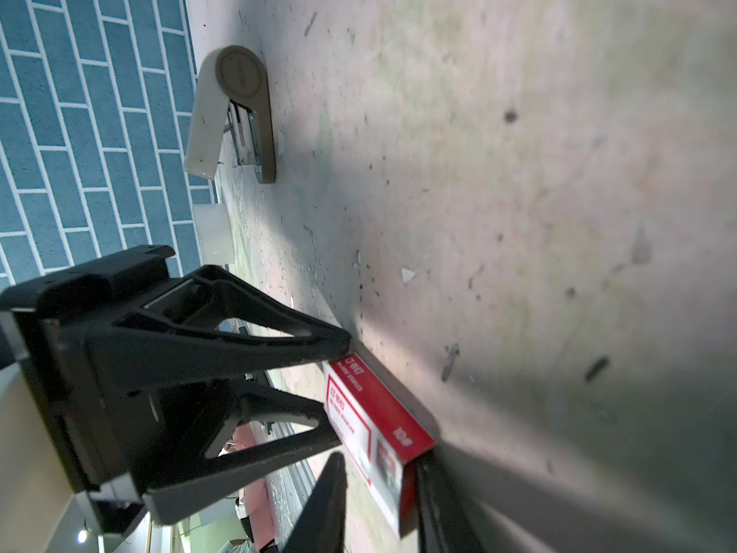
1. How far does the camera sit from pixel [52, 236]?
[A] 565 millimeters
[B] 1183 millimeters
[A]
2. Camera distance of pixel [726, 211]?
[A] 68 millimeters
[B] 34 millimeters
[B]
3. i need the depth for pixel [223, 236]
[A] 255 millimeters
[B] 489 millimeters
[B]
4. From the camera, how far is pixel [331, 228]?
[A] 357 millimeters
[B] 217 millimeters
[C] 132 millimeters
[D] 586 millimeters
[C]
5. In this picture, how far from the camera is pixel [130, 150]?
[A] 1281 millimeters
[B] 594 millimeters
[B]
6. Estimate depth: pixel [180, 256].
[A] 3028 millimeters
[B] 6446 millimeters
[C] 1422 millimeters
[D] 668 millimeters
[D]
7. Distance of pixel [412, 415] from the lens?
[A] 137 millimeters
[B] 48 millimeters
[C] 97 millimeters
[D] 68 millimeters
[C]
